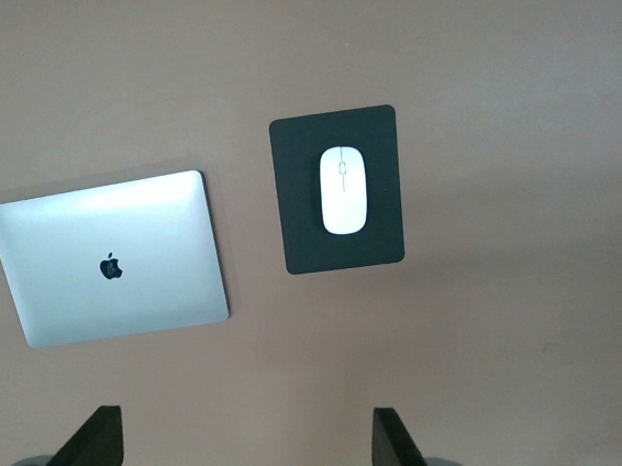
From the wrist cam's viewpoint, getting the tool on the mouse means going up.
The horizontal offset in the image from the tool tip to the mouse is 10 centimeters to the right.
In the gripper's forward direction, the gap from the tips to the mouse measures 39 centimeters.
